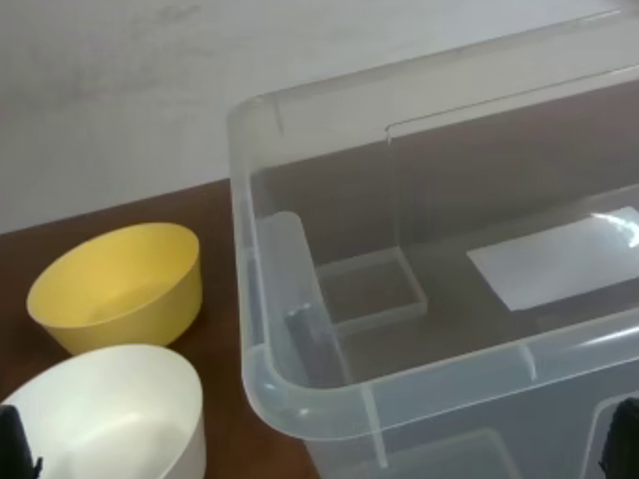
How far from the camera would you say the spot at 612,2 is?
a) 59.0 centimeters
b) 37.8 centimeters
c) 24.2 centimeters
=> a)
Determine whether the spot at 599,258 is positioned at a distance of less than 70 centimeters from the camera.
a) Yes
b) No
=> a)
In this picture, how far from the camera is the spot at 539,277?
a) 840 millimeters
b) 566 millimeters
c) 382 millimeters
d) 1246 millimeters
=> c)
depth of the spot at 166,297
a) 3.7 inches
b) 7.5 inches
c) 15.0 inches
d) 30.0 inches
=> c)
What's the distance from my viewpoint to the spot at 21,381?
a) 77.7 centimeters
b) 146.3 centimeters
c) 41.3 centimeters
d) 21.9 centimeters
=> c)
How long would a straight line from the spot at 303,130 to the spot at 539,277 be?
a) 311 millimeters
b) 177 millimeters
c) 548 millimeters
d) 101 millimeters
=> b)
